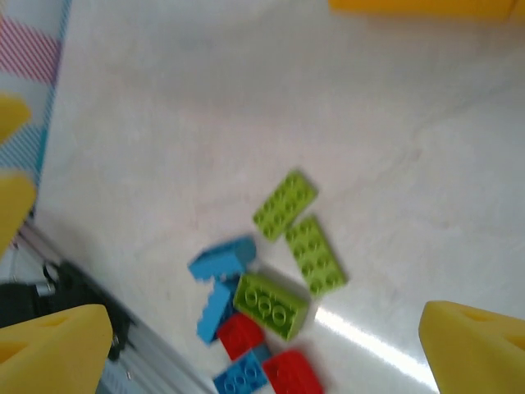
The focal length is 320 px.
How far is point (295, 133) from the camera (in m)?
0.297
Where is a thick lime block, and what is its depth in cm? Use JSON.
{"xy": [271, 305], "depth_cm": 28.1}
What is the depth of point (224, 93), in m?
0.348
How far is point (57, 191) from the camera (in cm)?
56.8
